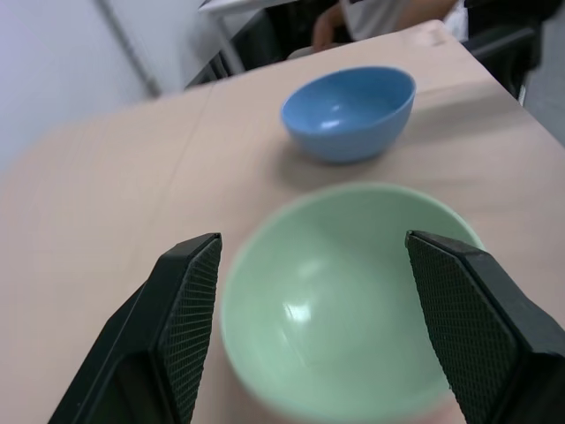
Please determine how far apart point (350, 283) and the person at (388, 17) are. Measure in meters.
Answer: 0.909 meters
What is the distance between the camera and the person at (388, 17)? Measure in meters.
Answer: 0.912 meters
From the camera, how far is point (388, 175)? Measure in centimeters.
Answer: 33.0 centimeters
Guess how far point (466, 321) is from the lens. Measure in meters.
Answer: 0.071 meters
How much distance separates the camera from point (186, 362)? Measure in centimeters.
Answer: 7.0 centimeters
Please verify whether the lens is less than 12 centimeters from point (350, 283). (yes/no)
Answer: no
